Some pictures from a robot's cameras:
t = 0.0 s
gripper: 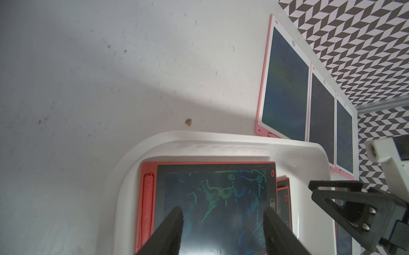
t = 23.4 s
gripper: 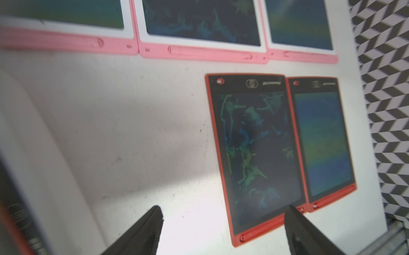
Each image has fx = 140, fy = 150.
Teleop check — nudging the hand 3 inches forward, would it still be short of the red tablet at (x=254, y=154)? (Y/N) Y
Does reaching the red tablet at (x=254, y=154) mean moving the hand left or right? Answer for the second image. Easy: right.
